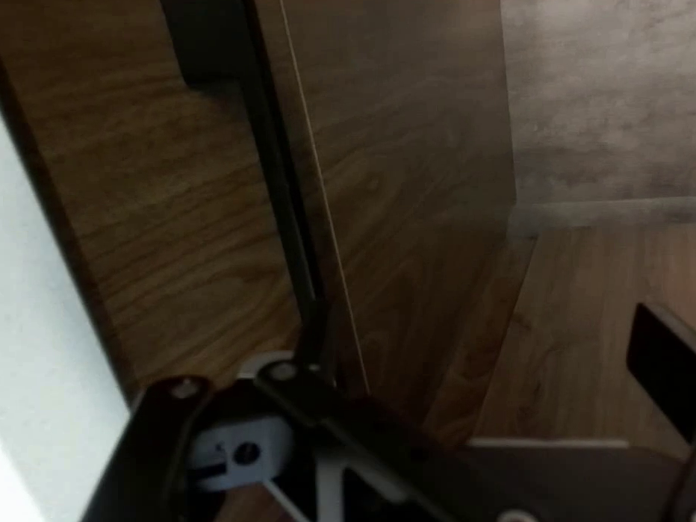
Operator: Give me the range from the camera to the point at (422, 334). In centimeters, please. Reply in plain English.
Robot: Looking through the camera, the point at (422, 334) is about 44.6 centimetres away.
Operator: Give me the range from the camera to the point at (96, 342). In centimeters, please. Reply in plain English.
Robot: The image puts the point at (96, 342) at a depth of 16.8 centimetres.
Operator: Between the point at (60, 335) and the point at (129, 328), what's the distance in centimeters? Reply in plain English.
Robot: The vector from the point at (60, 335) to the point at (129, 328) has a length of 2.7 centimetres.
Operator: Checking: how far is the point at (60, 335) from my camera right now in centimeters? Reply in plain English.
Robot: The distance from the camera to the point at (60, 335) is 15.8 centimetres.
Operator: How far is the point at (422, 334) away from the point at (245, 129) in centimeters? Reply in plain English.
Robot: The point at (245, 129) lies at a distance from the point at (422, 334) of about 26.0 centimetres.
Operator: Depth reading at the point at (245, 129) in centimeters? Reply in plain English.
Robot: The camera is separated from the point at (245, 129) by 23.8 centimetres.
